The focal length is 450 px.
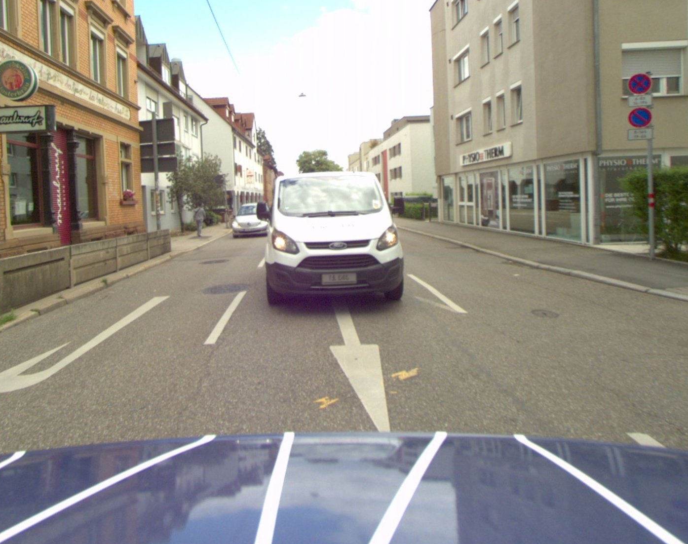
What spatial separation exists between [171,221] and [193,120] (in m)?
11.2

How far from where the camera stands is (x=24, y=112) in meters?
8.69

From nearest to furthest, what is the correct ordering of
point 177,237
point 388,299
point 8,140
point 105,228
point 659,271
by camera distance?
point 388,299 < point 8,140 < point 659,271 < point 105,228 < point 177,237

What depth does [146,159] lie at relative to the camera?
1651 cm

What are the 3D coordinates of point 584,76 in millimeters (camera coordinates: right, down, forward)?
(6225, -5167, 12054)

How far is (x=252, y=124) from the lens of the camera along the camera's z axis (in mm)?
58028

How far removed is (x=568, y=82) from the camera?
12.7 meters

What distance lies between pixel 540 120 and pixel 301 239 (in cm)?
1159

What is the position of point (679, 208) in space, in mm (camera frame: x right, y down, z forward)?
(6517, -1343, 9668)

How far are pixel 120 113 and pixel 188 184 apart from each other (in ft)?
29.4

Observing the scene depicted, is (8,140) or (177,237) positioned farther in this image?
(177,237)

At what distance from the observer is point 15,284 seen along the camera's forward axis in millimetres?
6358

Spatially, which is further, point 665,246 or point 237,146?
point 237,146

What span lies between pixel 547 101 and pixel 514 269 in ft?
20.5

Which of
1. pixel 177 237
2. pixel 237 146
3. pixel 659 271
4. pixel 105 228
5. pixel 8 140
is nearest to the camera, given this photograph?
pixel 8 140

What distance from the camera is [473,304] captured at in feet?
23.7

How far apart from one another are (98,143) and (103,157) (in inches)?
17.7

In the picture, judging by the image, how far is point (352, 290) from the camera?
5.76 metres

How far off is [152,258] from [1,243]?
14.2 ft

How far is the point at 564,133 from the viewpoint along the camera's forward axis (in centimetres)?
1318

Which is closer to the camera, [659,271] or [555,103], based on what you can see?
[659,271]

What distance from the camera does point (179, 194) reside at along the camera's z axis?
23630 millimetres

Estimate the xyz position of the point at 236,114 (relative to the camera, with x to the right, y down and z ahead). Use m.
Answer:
(-12.32, -17.75, 47.61)
